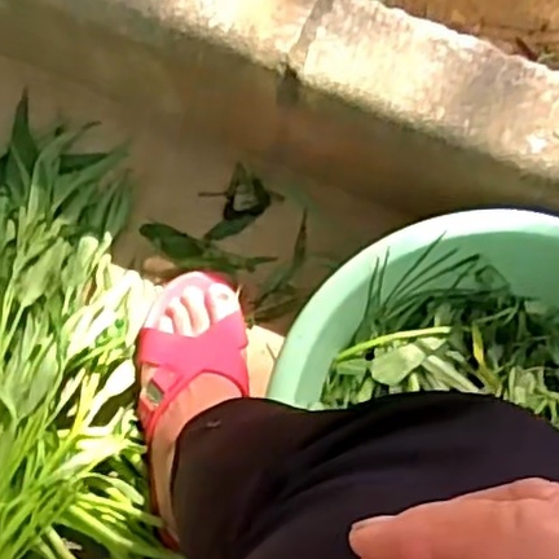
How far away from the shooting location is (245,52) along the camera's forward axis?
0.64 meters

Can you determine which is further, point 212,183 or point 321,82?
point 212,183

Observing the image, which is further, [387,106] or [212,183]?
[212,183]

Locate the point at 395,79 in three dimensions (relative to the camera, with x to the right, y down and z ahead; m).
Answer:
(0.084, -0.145, 0.639)

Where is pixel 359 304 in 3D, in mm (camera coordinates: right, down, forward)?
(60, 22, 626)

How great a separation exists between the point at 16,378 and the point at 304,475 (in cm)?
39.1

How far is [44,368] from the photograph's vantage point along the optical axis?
0.61 metres

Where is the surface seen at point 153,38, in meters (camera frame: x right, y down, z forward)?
(-0.101, -0.184, 0.655)

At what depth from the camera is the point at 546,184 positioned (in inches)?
24.68

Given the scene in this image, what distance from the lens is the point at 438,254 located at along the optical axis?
630 mm

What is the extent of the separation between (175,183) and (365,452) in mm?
515

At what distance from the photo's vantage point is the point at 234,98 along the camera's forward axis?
26.64 inches

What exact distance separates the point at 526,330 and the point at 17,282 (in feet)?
1.38

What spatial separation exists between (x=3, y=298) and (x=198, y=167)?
0.719 ft

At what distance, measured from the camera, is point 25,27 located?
2.294ft

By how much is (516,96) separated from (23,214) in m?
0.41

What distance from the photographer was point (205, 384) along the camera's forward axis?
62.9 cm

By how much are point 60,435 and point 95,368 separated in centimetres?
7.2

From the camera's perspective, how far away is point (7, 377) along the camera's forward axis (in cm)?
60.4

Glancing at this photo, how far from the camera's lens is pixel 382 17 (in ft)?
2.14
